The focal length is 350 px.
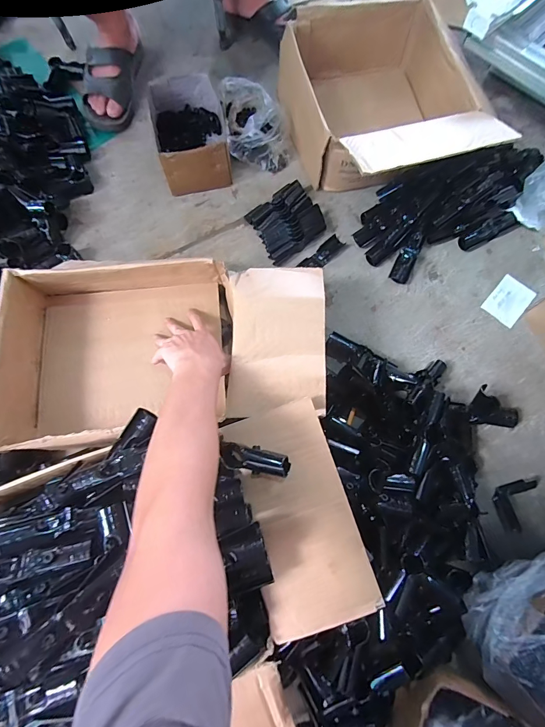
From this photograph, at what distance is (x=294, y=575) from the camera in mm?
418

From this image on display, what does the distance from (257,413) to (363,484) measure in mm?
180

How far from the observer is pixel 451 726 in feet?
1.37

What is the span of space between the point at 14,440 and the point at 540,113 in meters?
1.17

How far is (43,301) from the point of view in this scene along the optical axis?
62.9 cm

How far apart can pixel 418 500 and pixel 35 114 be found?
104.5cm

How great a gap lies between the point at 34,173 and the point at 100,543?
74.0 cm

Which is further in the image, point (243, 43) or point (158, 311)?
point (243, 43)

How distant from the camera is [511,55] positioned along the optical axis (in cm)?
67.1

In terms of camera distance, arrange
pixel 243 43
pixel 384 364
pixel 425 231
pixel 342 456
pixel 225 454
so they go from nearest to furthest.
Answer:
pixel 225 454 < pixel 342 456 < pixel 384 364 < pixel 425 231 < pixel 243 43

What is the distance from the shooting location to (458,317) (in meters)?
0.66

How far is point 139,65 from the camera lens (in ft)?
2.81

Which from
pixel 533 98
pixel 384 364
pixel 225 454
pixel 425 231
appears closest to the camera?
pixel 225 454

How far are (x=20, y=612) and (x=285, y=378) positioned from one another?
14.79 inches

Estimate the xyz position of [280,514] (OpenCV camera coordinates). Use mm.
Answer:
(11, 189, 437)

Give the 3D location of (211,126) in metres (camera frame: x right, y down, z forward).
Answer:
(-0.132, -0.522, 0.791)

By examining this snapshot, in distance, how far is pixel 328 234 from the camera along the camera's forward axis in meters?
0.71

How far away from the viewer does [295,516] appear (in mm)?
435

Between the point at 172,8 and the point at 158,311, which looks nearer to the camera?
the point at 158,311

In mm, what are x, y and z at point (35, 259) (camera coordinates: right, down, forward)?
(-444, -194, 679)

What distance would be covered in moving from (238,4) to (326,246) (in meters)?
0.63

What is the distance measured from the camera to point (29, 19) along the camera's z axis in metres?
0.91

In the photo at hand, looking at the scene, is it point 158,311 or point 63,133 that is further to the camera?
point 63,133
